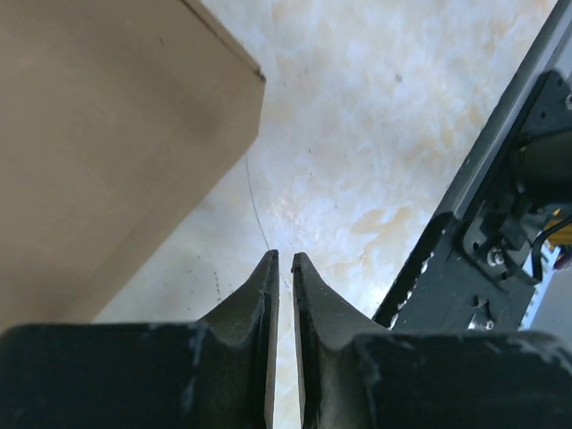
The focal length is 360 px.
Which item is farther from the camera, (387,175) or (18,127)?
(387,175)

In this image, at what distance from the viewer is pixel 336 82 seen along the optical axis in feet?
0.779

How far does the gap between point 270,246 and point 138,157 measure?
0.342ft

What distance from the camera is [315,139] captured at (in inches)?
9.06

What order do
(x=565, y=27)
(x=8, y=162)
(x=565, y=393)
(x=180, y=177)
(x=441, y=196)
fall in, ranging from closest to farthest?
(x=565, y=393)
(x=8, y=162)
(x=180, y=177)
(x=441, y=196)
(x=565, y=27)

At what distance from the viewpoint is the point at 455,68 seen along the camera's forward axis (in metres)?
0.282

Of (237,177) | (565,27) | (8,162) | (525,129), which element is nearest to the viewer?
(8,162)

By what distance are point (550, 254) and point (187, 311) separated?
320 millimetres

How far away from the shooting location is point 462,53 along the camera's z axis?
0.286m

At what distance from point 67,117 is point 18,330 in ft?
0.355

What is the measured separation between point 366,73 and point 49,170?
0.202 meters

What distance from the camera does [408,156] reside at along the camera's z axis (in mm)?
261

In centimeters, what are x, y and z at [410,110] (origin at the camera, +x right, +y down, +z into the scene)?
(9.1, -7.6, 26.3)

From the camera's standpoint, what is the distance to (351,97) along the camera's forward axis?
0.794ft

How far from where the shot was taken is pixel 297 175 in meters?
0.225

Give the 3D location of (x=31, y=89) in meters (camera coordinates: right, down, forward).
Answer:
(-0.083, -0.041, 0.117)

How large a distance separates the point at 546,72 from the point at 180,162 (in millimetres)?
346

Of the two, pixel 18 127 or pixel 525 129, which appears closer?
pixel 18 127

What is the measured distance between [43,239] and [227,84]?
0.087 meters

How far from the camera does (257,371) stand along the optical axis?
6.6 cm

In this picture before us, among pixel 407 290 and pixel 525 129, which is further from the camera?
pixel 525 129

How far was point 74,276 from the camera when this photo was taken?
0.409ft

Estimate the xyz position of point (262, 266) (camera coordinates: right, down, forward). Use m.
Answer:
(-0.008, 0.018, 0.129)
